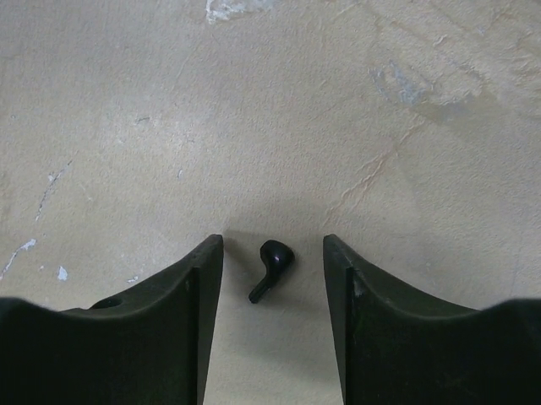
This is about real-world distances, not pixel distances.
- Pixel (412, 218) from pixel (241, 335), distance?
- Approximately 9.9 cm.
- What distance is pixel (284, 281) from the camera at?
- 15.8 cm or so.
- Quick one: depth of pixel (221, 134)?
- 14.8 cm.
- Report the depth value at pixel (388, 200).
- Depth: 14.8 cm.
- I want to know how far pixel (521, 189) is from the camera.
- About 14.3 cm.
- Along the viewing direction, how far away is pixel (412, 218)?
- It's roughly 14.8 cm from the lens.
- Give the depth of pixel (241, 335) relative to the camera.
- That's 16.4 cm.
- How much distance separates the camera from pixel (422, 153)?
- Roughly 14.3 cm from the viewpoint.
